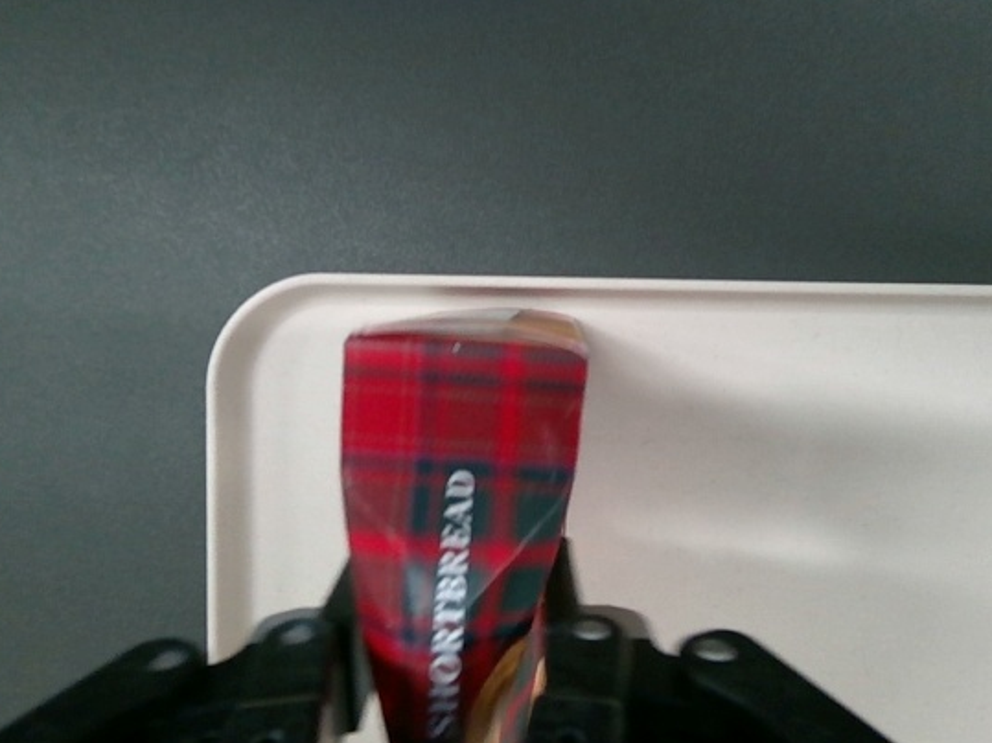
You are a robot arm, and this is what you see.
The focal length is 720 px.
Check whether the red cookie box at [462, 514] sits less than 10 centimetres away from the jaw tips.
[A] Yes
[B] No
Answer: A
Is the cream-white tray at [797, 475] less than 9 centimetres from the gripper's fingertips?
[A] No
[B] Yes
Answer: A
